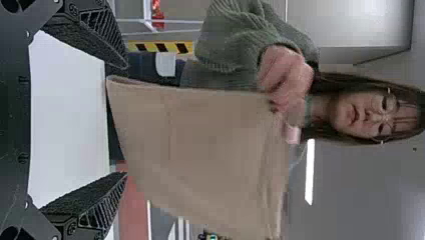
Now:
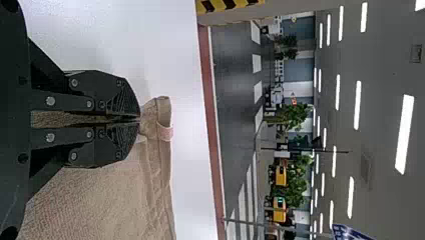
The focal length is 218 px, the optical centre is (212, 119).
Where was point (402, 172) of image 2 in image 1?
[310, 203]
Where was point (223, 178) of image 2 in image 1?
[151, 219]
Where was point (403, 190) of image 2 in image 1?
[312, 219]
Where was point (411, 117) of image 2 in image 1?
[313, 155]
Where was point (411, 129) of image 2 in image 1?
[314, 165]
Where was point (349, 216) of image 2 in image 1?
out of view
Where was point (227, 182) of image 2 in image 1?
[155, 223]
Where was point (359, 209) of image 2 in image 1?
out of view
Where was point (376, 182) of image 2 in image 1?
[293, 213]
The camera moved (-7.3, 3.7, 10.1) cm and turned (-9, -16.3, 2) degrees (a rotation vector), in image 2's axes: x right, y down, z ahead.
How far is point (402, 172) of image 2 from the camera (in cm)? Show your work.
In image 1: (310, 203)
Lens distortion: small
With the camera's turn undone = (310, 203) rotated by (9, 16.3, -2) degrees = (393, 173)
Shift in x = 393 − 402 = -9 px, too small to triangulate
Depth by eye ≈ 337.3 cm
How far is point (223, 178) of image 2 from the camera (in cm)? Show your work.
In image 1: (151, 219)
Lens distortion: small
With the camera's turn undone = (151, 219) rotated by (9, 16.3, -2) degrees = (219, 178)
Shift in x = 219 − 223 = -4 px, too small to triangulate
Depth by eye ≈ 353.1 cm
